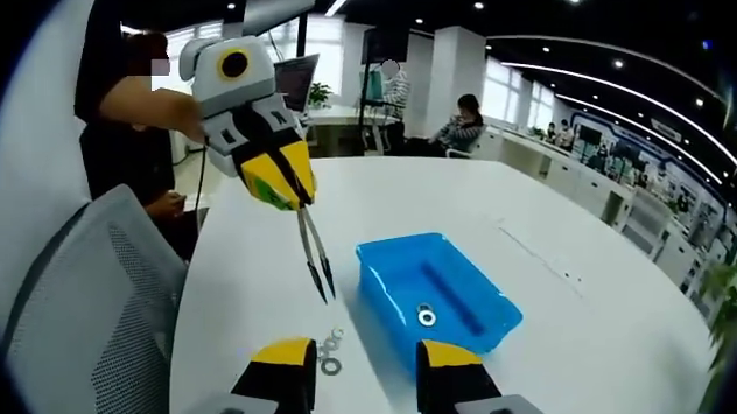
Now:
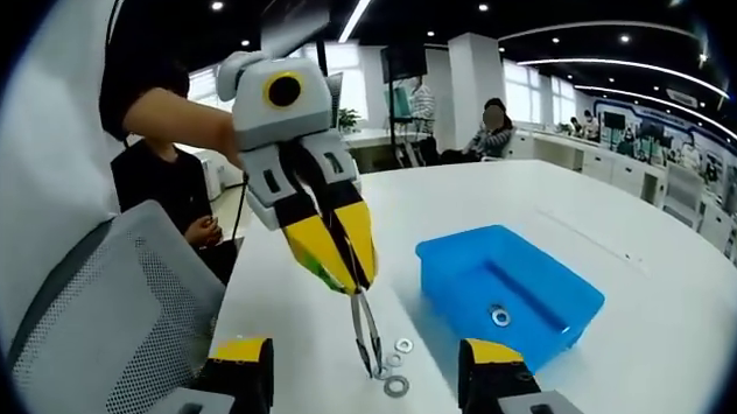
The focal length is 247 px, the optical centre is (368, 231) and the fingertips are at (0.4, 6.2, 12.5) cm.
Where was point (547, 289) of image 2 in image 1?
[473, 299]
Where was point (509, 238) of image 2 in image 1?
[445, 247]
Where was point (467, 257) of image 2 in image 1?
[405, 259]
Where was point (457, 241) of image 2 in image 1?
[397, 245]
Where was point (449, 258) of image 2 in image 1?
[388, 259]
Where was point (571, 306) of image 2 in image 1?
[492, 317]
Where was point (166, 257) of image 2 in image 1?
[136, 241]
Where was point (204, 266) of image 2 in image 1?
[169, 247]
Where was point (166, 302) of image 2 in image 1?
[136, 283]
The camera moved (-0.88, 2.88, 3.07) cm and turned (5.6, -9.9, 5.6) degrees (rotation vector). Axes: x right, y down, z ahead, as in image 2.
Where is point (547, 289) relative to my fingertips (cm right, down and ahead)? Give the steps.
Same point in image 1: (473, 299)
Lens distortion: too large to triangulate
Depth by eye ≈ 19.8 cm
Right of the camera ≈ 18.2 cm
Down from the camera ≈ 6.0 cm
From the fingertips = (right, down, depth) - fingertips = (18.2, 6.0, 19.8) - (0.4, 6.2, 12.5) = (17.8, -0.2, 7.3) cm
Is that point where the fingertips would close? no
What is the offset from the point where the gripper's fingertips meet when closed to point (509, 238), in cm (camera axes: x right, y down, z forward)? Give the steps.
Same point in image 1: (445, 247)
Lens distortion: noticeable, but triangulation still works here
Without the rotation = (445, 247) rotated by (-5.6, 9.9, -5.6) degrees = (499, 263)
Parallax in y = 263 - 238 = 25 px
Pixels from centre = 263 - 231 = 32 px
Depth = (focal length * move down - pixels from centre * move ahead) / parallax = (247 * 2.88 - 32 * 3.07) / 25 = (711.36 - 98.24) / 25 = 613.12 / 25 = 24.5 cm
Right of the camera ≈ 15.7 cm
Down from the camera ≈ 0.8 cm
From the fingertips = (right, down, depth) - fingertips = (15.7, 0.8, 24.5) - (0.4, 6.2, 12.5) = (15.3, -5.4, 12.0) cm
Is that point where the fingertips would close? no
